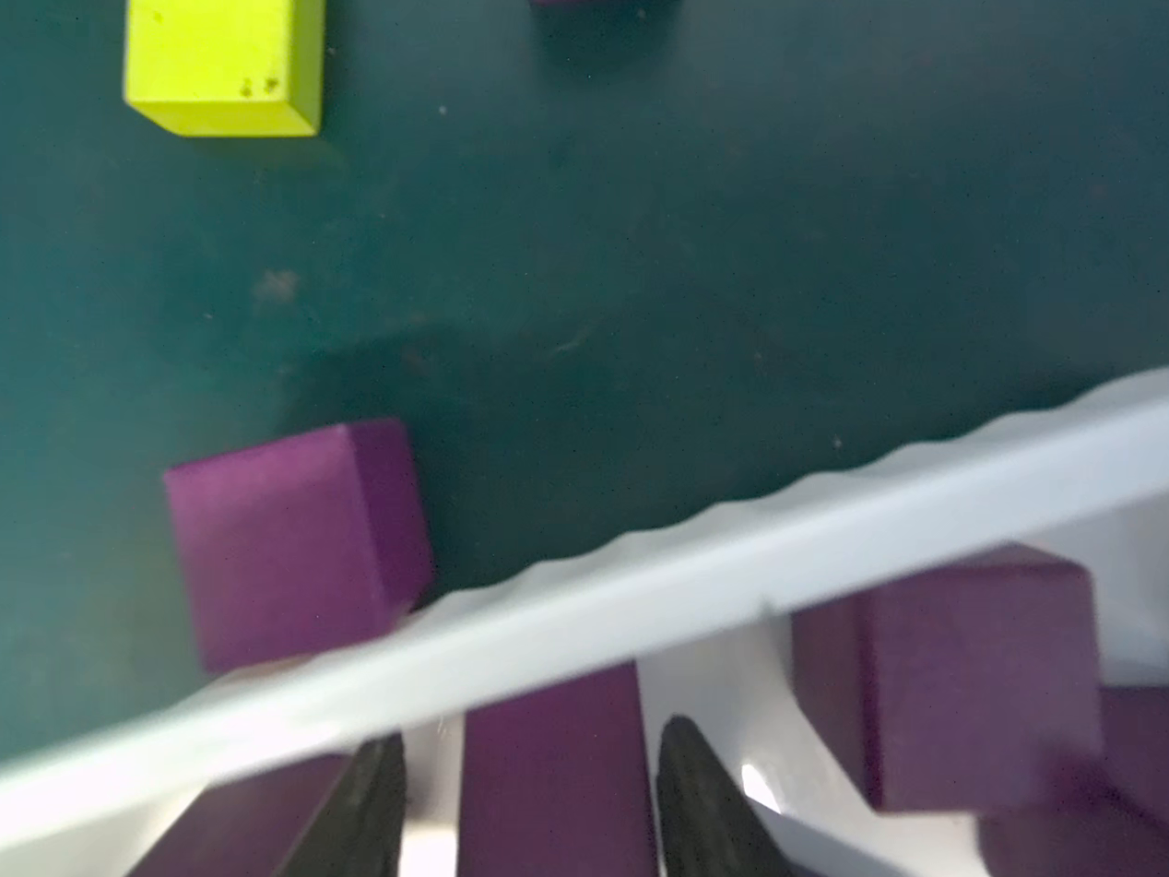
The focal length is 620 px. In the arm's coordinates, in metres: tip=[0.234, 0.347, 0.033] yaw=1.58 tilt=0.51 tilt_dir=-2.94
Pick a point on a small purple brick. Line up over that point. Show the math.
Small purple brick: at (945, 667)
Where the gripper would land: (521, 769)
Offset right in the picture ~ 0.056 m
Offset up in the picture ~ 0.020 m
Picture right, in the arm's axes = (cos(yaw), sin(yaw)) = (cos(1.58), sin(1.58)) = (-0.009, 1.000)
Picture up, in the arm's axes = (-sin(yaw), cos(yaw)) = (-1.000, -0.009)
Move = offset right * picture right + offset up * picture up = 0.056 * (-0.009, 1.000) + 0.020 * (-1.000, -0.009) = (-0.021, 0.056) m
Target = tip + move = (0.234, 0.347) + (-0.021, 0.056) = (0.213, 0.403) m
Distance to move = sqrt((-0.021)**2 + 0.056**2) = 0.060 m
Lined up before moving (within 0.02 m)? 0.060 >= 0.02, so no
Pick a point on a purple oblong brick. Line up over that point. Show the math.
Purple oblong brick: at (558, 867)
Where the gripper would land: (521, 769)
Offset right in the picture ~ 0.006 m
Offset up in the picture ~ -0.004 m
Picture right, in the arm's axes = (cos(yaw), sin(yaw)) = (cos(1.58), sin(1.58)) = (-0.009, 1.000)
Picture up, in the arm's axes = (-sin(yaw), cos(yaw)) = (-1.000, -0.009)
Move = offset right * picture right + offset up * picture up = 0.006 * (-0.009, 1.000) + (-0.004) * (-1.000, -0.009) = (0.004, 0.006) m
Target = tip + move = (0.234, 0.347) + (0.004, 0.006) = (0.238, 0.353) m
Distance to move = sqrt(0.004**2 + 0.006**2) = 0.007 m
Lined up before moving (within 0.02 m)? 0.007 < 0.02, so yes
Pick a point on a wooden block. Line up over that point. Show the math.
Wooden block: at (226, 6)
Where the gripper would land: (521, 769)
Offset right in the picture ~ -0.054 m
Offset up in the picture ~ 0.118 m
Picture right, in the arm's axes = (cos(yaw), sin(yaw)) = (cos(1.58), sin(1.58)) = (-0.009, 1.000)
Picture up, in the arm's axes = (-sin(yaw), cos(yaw)) = (-1.000, -0.009)
Move = offset right * picture right + offset up * picture up = -0.054 * (-0.009, 1.000) + 0.118 * (-1.000, -0.009) = (-0.118, -0.055) m
Target = tip + move = (0.234, 0.347) + (-0.118, -0.055) = (0.116, 0.292) m
Distance to move = sqrt((-0.118)**2 + (-0.055)**2) = 0.130 m
Lined up before moving (within 0.02 m)? 0.130 >= 0.02, so no
